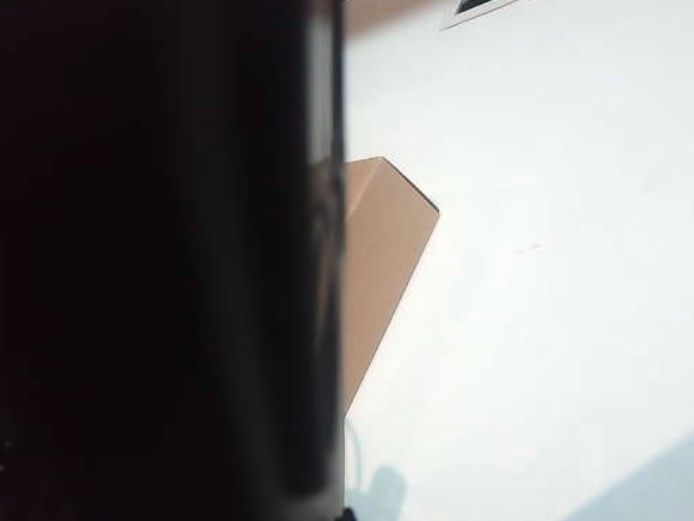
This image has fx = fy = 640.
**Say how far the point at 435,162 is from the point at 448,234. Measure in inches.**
Roughly 3.4 inches.

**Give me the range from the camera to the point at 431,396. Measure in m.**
Estimated at 0.366 meters.

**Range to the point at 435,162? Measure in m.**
0.505 meters or so.

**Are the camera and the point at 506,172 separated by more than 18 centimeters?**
yes

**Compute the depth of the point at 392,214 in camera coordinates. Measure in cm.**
Somewhere near 42.8 centimeters.

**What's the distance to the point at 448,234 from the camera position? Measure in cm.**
Around 44.2 centimeters.

